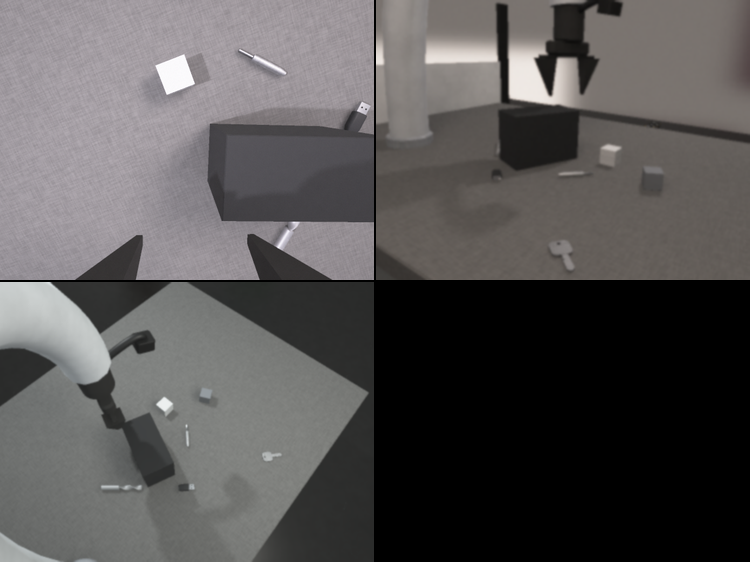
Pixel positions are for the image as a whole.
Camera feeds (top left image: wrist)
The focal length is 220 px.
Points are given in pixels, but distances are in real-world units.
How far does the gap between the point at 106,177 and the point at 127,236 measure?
0.080 meters

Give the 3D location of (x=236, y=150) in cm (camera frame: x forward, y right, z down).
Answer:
(16.6, 3.7, 0.8)

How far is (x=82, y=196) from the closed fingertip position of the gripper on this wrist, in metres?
0.169

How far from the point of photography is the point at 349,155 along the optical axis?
0.557 feet

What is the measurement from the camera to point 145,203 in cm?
27.1

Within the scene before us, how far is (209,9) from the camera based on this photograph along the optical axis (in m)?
0.238

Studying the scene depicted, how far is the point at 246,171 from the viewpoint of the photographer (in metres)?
0.169

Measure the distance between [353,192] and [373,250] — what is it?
190mm

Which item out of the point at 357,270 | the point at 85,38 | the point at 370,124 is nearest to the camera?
the point at 85,38

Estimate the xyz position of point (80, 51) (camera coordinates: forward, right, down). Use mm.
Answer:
(241, -114, -96)

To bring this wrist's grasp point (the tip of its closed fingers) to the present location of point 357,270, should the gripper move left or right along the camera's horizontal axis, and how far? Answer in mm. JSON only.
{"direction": "right", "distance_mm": 220}

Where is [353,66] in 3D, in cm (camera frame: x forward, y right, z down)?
(25.2, 18.9, -8.3)

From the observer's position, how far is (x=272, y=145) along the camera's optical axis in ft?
0.547

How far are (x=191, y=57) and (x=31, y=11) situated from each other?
0.174m

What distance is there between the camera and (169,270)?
286 mm

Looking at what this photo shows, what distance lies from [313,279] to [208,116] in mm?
181

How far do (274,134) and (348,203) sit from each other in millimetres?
82

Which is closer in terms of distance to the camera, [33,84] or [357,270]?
[33,84]

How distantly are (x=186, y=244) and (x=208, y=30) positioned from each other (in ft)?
0.833

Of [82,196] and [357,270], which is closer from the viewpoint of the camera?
[82,196]

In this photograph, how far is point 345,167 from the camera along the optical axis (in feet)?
0.562

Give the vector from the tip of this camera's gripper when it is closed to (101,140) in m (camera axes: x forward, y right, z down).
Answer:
(0.097, -0.104, -0.071)

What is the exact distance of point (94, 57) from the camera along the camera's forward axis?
0.242 m

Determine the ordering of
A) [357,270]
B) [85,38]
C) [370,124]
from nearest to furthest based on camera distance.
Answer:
[85,38] < [370,124] < [357,270]

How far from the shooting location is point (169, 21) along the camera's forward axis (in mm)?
239
